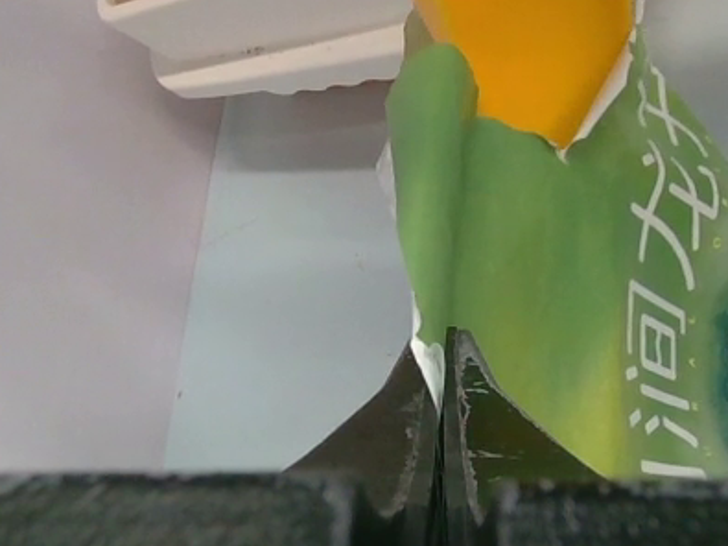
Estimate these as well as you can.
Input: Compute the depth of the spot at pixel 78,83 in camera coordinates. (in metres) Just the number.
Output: 0.576
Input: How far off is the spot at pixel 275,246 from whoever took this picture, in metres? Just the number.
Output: 0.604
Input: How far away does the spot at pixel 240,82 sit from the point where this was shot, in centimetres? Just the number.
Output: 49.2
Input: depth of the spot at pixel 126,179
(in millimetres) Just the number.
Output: 610
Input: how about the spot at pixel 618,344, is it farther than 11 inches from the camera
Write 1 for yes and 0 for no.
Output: 0
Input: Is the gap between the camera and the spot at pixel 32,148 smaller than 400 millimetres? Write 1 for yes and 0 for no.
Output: 0
